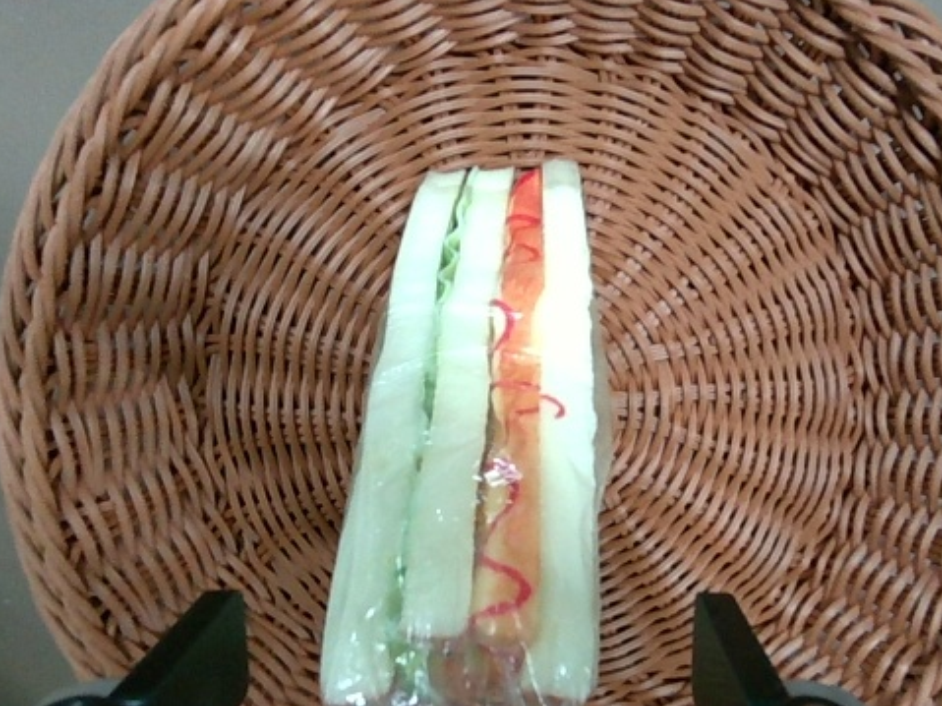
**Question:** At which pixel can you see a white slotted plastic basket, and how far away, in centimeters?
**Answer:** I don't see the white slotted plastic basket anywhere in the frame.

**Question:** Compared with the jaws, is the basket seen at [823, 274] on the left or the right?
**Answer:** right

